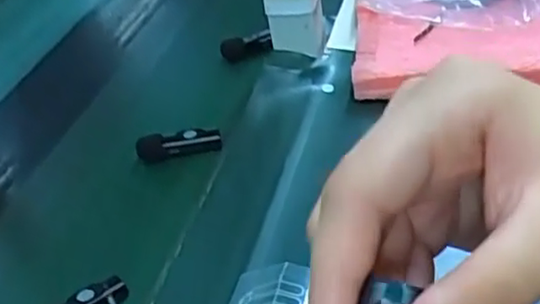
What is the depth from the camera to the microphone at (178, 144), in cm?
50.5
